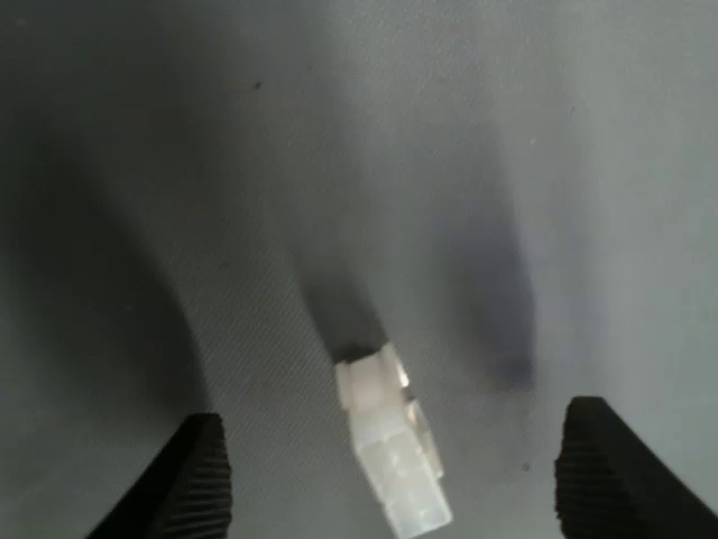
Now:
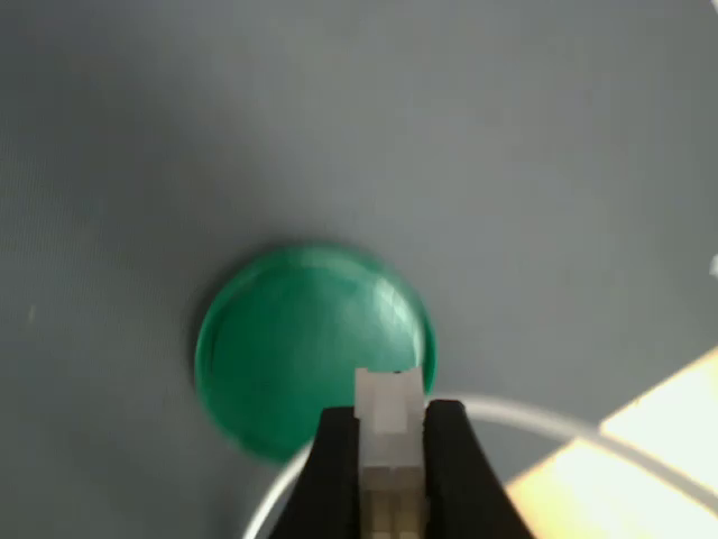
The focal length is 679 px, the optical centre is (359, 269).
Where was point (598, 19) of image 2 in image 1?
out of view
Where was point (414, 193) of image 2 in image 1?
out of view
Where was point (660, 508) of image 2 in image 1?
out of view
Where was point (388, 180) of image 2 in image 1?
out of view
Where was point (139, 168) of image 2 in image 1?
[31, 498]
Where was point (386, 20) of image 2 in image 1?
[514, 401]
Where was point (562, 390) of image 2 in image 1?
out of view
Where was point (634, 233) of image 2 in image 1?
out of view
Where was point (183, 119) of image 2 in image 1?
[132, 450]
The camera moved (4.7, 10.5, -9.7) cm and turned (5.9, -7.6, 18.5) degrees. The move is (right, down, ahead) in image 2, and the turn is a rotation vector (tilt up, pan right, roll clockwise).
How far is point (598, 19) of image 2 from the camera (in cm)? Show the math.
In image 1: out of view, so can't triangulate
Depth by eye ≈ 22.7 cm
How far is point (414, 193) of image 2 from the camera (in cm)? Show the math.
In image 1: out of view, so can't triangulate
Depth by eye ≈ 23.7 cm
